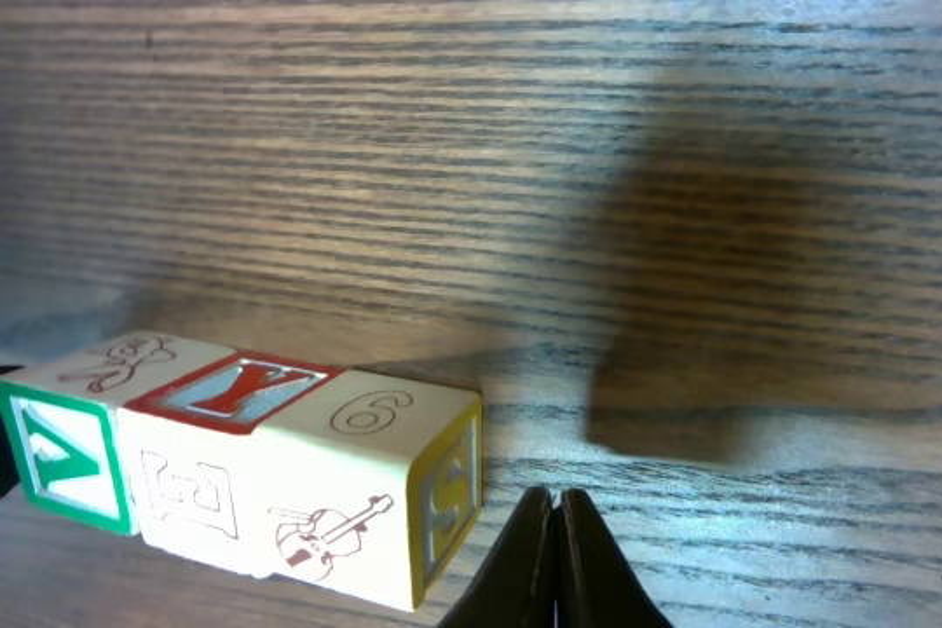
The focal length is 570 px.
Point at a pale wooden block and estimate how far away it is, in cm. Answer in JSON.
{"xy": [370, 487], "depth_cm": 9.3}
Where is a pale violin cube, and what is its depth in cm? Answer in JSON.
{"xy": [63, 395], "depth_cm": 10.9}
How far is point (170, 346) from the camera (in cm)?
13.2
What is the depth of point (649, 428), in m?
0.11
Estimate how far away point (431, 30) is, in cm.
9.9
